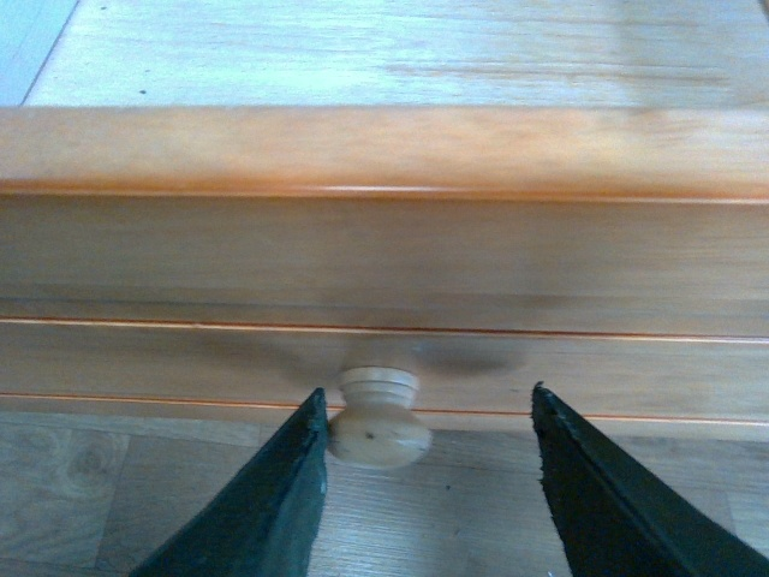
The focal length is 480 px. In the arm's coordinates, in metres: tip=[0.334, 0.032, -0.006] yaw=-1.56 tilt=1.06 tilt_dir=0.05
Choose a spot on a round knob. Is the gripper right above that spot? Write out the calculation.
Round knob: at (379, 416)
Where the gripper would land: (422, 401)
Gap right in the picture ≈ -0.009 m
Gap up in the picture ≈ -0.004 m
Picture right, in the arm's axes = (cos(yaw), sin(yaw)) = (cos(-1.56), sin(-1.56)) = (0.011, -1.000)
Picture up, in the arm's axes = (-sin(yaw), cos(yaw)) = (1.000, 0.011)
Move = gap right * picture right + gap up * picture up = -0.009 * (0.011, -1.000) + (-0.004) * (1.000, 0.011) = (-0.004, 0.009) m
Target = tip + move = (0.334, 0.032) + (-0.004, 0.009) = (0.330, 0.041) m
Length of the move = sqrt((-0.004)^2 + 0.009^2) = 0.010 m
Lined up (within 0.02 m)? 0.010 < 0.02, so yes
